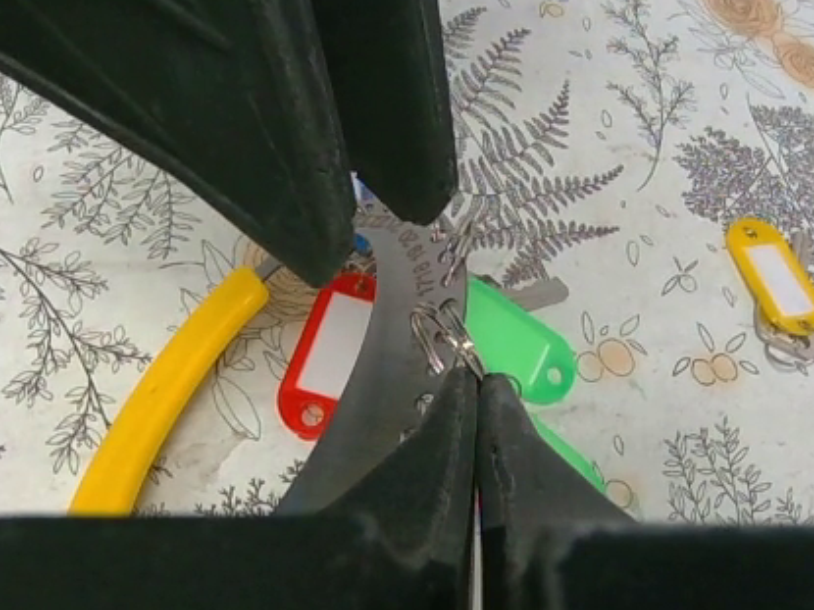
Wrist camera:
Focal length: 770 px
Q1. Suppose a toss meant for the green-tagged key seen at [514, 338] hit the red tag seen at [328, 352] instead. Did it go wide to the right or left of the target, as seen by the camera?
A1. left

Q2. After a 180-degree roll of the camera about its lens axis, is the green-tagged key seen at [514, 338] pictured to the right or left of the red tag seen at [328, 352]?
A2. left

